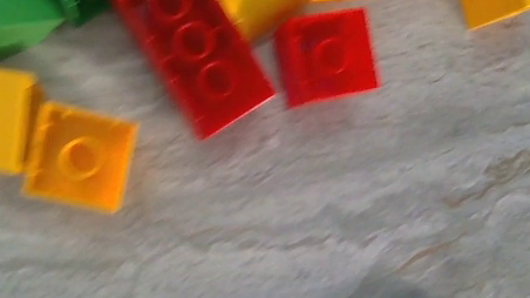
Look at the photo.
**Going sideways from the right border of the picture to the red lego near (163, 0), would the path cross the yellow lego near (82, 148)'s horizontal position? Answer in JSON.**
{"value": "no"}

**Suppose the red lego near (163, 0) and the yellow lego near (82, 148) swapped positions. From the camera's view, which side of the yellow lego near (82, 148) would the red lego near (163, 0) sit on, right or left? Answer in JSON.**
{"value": "left"}

